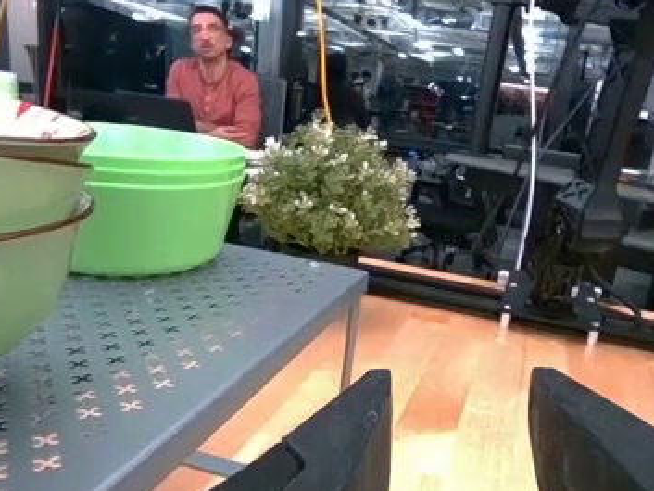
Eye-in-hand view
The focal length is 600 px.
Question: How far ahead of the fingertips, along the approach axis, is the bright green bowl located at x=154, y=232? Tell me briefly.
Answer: 18.0 cm forward.

